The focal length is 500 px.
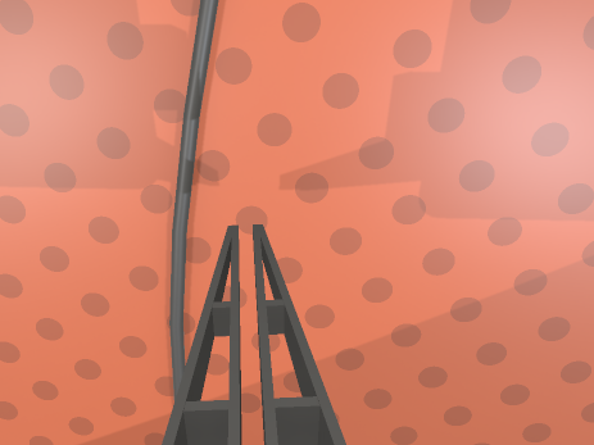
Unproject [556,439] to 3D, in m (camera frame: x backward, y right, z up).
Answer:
(-0.177, 0.083, -0.070)

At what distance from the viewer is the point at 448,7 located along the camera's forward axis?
0.368 ft

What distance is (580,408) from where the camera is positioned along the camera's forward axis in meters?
0.17

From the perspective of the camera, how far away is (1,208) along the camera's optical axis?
132mm

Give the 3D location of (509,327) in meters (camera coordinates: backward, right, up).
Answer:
(-0.155, 0.061, -0.030)

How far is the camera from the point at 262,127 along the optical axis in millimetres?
124

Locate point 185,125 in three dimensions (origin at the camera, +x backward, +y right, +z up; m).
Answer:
(-0.119, -0.028, 0.024)

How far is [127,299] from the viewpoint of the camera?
0.15m

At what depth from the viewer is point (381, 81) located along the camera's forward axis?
11.9 cm

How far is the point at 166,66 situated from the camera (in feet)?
0.38

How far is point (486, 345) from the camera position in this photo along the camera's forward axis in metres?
0.16

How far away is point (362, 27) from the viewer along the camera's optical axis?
4.46 inches
